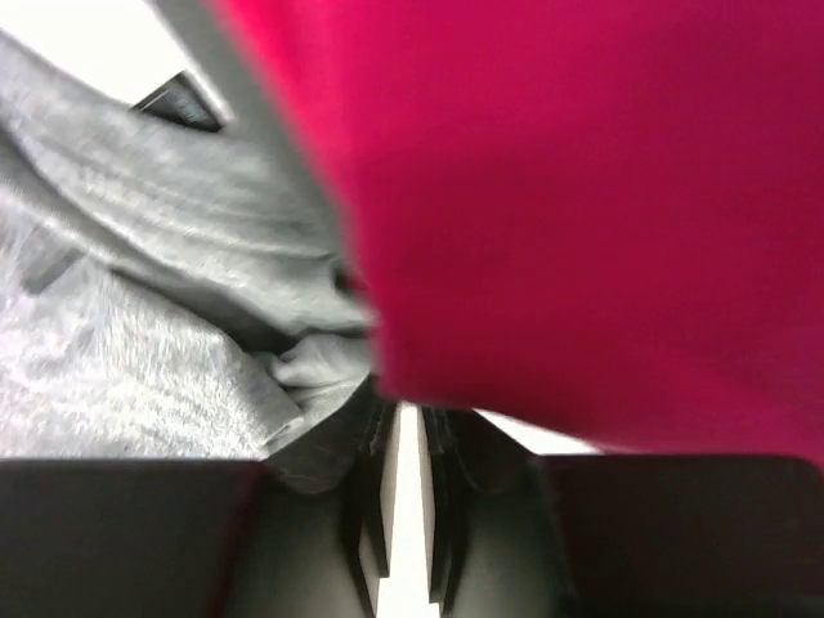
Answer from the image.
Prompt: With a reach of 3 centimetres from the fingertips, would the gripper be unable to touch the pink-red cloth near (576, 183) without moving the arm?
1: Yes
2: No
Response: 1

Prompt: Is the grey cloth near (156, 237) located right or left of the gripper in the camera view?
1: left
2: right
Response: 1

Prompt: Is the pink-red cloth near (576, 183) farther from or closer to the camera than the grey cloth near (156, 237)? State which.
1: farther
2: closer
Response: 2

